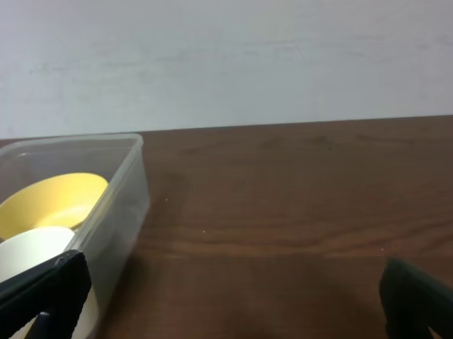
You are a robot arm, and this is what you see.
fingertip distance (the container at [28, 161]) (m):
0.386
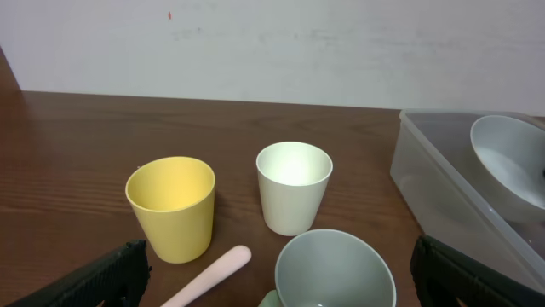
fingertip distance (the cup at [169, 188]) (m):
0.218
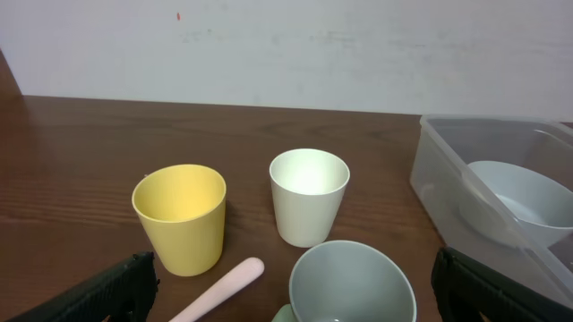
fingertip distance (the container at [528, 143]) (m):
0.430
